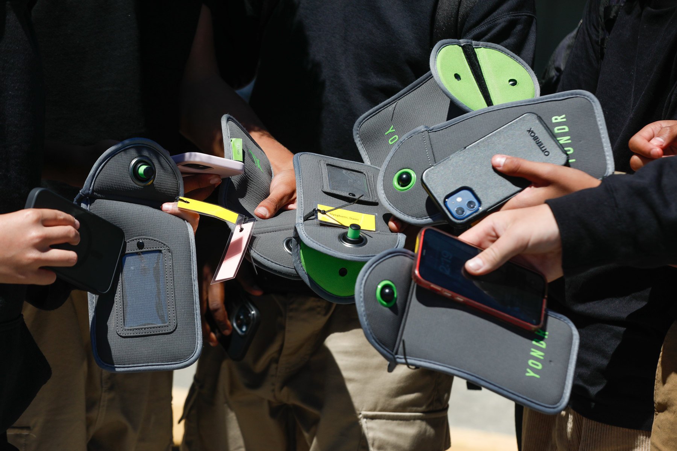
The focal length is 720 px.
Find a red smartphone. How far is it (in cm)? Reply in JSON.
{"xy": [479, 291], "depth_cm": 72.0}
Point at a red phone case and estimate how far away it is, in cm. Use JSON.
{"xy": [464, 299], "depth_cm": 71.6}
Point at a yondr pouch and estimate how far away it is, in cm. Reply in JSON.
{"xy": [480, 123], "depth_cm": 79.9}
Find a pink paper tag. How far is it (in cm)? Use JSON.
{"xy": [234, 251], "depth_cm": 81.9}
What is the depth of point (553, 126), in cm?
78.5
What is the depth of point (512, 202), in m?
0.75
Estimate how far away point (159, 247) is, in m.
0.80
